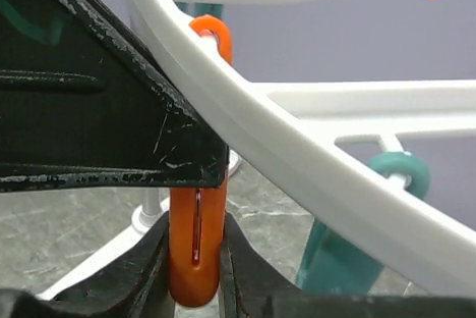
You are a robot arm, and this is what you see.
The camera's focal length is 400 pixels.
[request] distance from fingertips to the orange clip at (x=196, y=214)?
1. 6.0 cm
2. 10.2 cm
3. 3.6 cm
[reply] 3
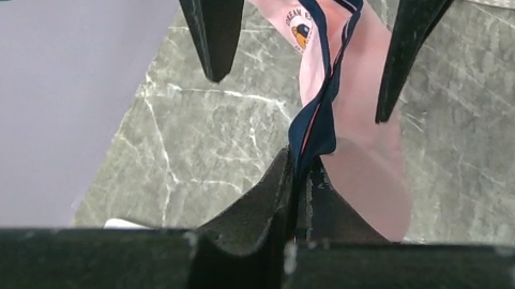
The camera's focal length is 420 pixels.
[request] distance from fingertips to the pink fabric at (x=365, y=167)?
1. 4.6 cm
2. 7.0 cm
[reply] 1
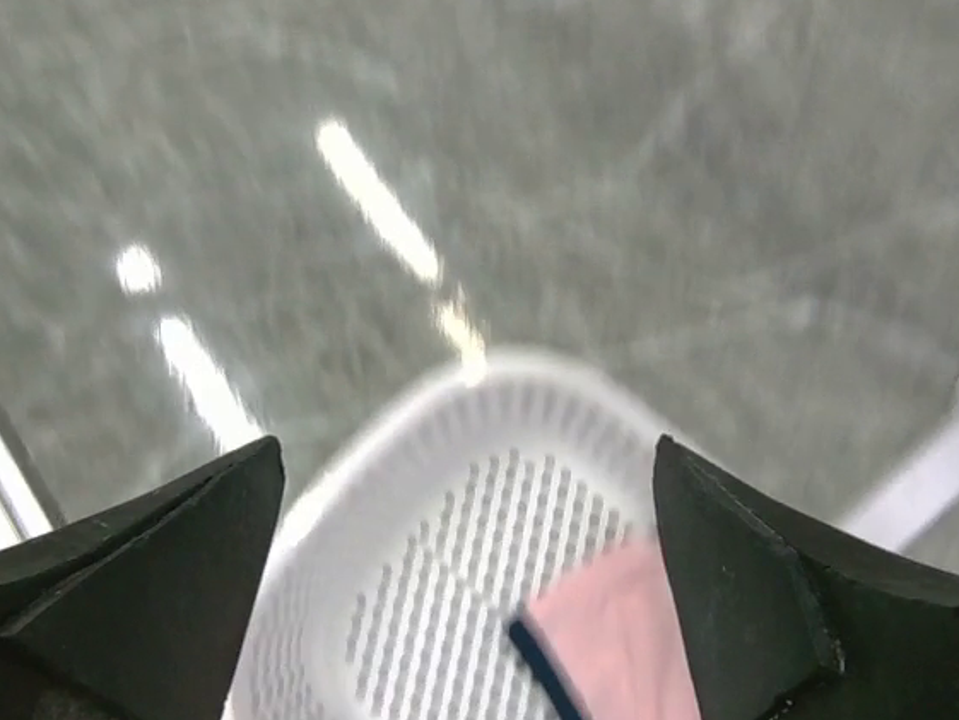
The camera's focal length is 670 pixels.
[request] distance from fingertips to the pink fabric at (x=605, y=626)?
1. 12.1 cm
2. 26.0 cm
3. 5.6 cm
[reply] 2
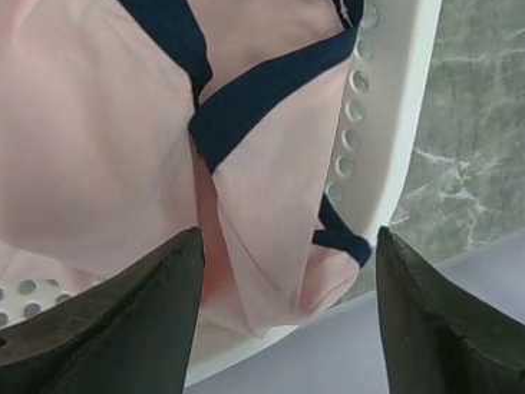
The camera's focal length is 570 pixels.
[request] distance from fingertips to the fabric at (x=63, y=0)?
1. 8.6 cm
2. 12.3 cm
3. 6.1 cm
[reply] 1
